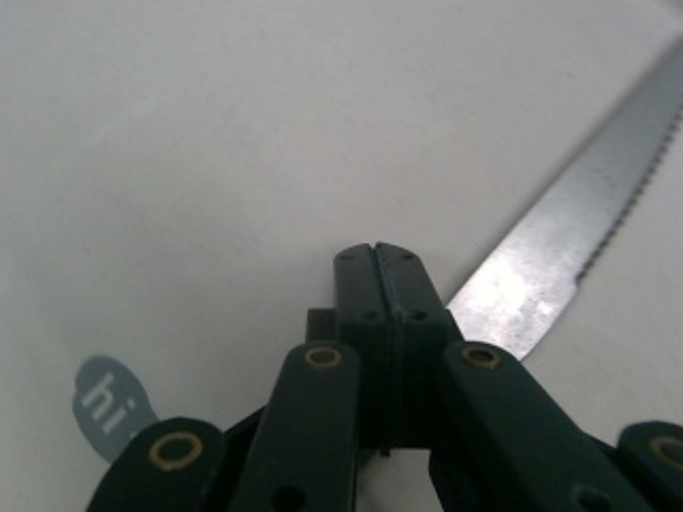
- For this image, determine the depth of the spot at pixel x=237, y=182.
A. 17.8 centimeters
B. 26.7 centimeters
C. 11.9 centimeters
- C.
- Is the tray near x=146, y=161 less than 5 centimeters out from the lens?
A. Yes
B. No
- B.
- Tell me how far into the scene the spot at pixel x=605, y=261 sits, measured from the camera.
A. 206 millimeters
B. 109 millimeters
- B.
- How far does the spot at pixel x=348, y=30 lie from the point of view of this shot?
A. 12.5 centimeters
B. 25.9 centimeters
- A.
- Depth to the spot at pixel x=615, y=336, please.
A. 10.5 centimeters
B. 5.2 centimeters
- A.
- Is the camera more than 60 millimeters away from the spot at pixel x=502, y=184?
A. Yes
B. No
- A.
